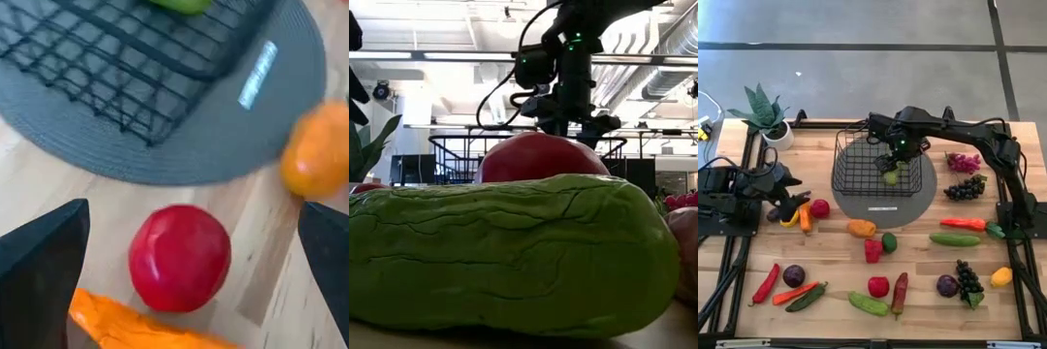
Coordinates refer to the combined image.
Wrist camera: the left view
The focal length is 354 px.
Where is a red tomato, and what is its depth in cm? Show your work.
Position in the image: (180, 257)
Opposite edges: (180, 204), (180, 312)
Apparent size = 312 - 204 = 108 px
Real size ~ 6.1 cm
Distance from the camera = focal length * real size / apparent size = 354 * 6.1 / 108 = 20.0 cm
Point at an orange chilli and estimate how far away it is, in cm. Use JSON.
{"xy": [135, 326], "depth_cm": 20.6}
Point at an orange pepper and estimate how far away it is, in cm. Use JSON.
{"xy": [325, 153], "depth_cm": 26.0}
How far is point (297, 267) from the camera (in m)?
0.263
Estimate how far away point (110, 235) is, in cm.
24.9
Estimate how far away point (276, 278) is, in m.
0.256
